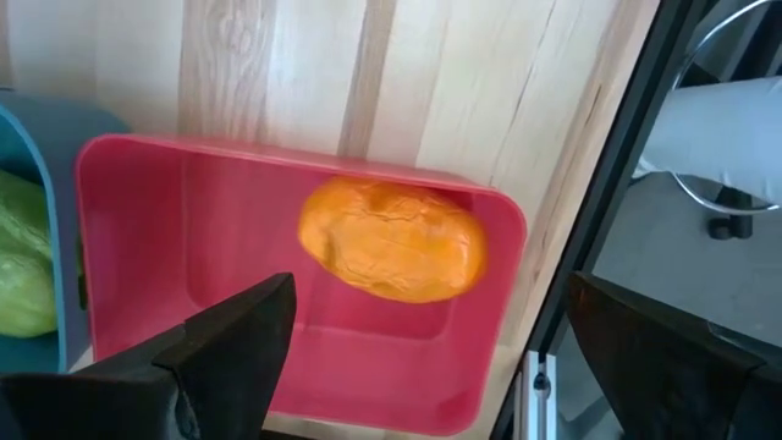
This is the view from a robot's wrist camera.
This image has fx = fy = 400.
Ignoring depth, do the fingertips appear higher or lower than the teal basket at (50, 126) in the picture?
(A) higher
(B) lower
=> (B)
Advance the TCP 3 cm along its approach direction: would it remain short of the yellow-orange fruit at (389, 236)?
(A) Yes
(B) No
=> (A)
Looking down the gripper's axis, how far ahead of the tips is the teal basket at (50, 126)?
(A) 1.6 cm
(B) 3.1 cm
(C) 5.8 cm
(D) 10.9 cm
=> (C)
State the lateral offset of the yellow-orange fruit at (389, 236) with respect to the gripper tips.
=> 1.3 cm left
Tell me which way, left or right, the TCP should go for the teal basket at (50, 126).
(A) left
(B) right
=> (A)
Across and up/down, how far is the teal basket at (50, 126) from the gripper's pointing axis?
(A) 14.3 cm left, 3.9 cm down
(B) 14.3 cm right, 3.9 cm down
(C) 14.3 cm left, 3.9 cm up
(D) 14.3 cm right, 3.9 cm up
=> (C)
